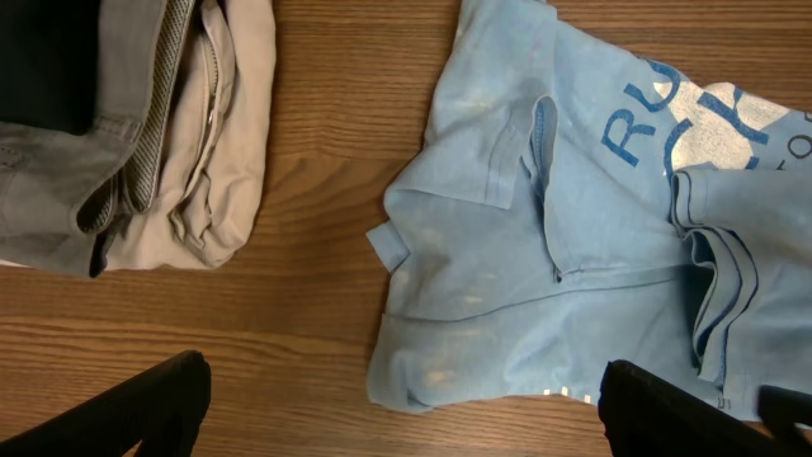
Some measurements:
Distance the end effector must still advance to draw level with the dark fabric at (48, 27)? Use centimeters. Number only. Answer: 11.6
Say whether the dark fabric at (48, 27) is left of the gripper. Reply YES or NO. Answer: YES
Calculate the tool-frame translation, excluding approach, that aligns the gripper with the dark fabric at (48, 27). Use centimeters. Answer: 14.7 to the left and 7.3 up
